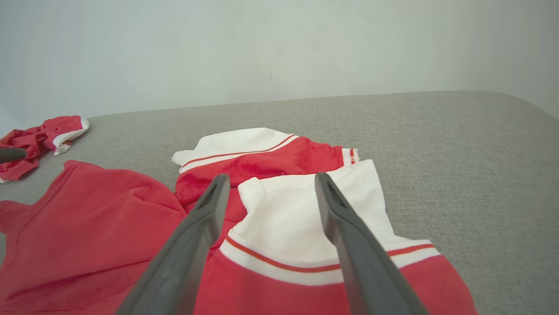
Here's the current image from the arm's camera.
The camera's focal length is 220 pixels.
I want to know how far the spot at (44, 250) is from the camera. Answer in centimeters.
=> 19.3
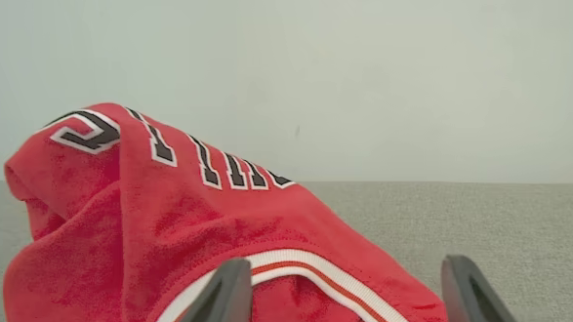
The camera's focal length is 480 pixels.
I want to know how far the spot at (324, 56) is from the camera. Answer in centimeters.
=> 62.2
